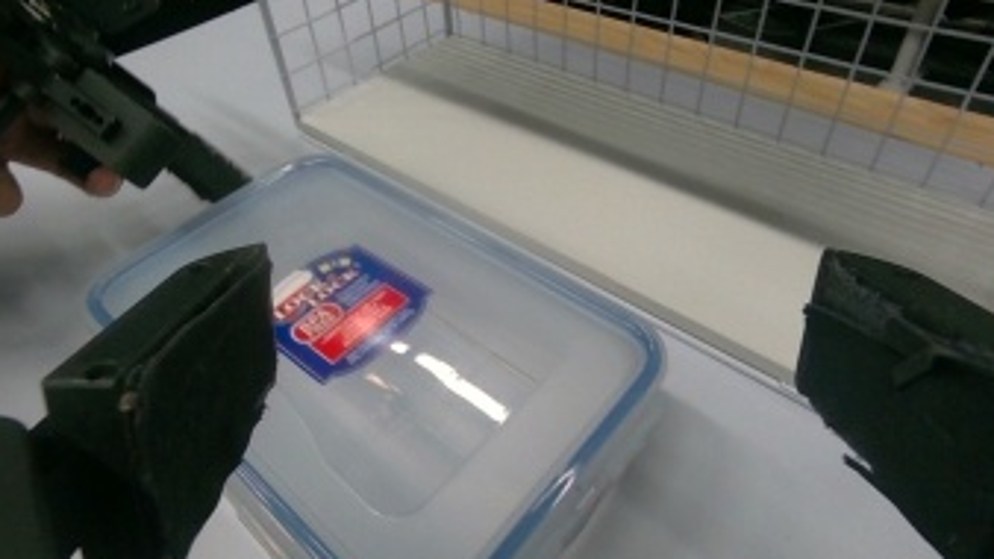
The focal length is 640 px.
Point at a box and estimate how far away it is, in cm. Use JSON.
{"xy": [463, 404], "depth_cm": 19.1}
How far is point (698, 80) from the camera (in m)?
0.45
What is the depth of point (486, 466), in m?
0.18
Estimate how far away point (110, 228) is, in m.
0.38
